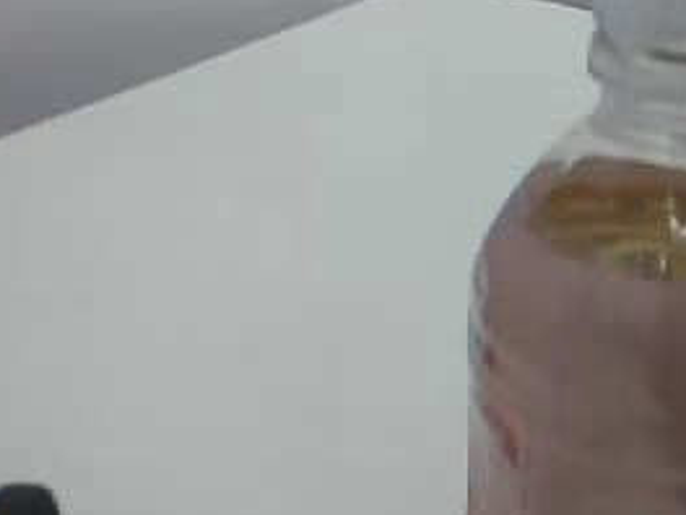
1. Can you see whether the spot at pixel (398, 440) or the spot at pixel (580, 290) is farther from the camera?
The spot at pixel (398, 440).
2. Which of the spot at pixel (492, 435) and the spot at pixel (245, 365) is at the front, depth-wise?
The spot at pixel (492, 435).
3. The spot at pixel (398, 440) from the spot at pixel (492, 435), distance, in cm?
19.8 cm.
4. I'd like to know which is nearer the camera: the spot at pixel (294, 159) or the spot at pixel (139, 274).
The spot at pixel (139, 274).
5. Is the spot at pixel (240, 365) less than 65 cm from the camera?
Yep.
